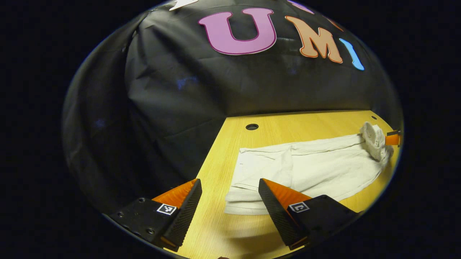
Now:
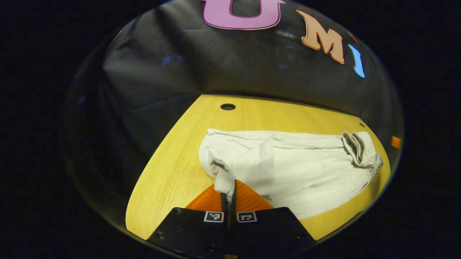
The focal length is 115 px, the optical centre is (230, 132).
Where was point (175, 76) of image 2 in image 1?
[200, 103]
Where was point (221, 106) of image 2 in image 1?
[246, 127]
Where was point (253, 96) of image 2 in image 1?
[271, 113]
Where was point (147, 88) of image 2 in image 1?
[177, 115]
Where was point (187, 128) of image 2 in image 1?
[222, 149]
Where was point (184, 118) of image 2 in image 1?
[217, 140]
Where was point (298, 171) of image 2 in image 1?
[314, 171]
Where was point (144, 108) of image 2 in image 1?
[176, 133]
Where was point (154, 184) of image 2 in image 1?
[204, 193]
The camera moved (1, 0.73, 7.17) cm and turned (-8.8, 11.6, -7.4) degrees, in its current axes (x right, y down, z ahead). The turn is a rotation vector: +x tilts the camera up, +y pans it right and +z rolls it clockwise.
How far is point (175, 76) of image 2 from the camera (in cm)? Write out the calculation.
Match in image 1: (200, 103)
Lens distortion: too large to triangulate
Estimated depth ≈ 35.9 cm
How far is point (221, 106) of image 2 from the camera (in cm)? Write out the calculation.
Match in image 1: (246, 127)
Lens distortion: small
With the camera's turn undone = (246, 127) rotated by (8.8, -11.6, 7.4) degrees = (224, 110)
Shift in y = 110 - 106 = 4 px, too small to triangulate
Estimated depth ≈ 38.9 cm
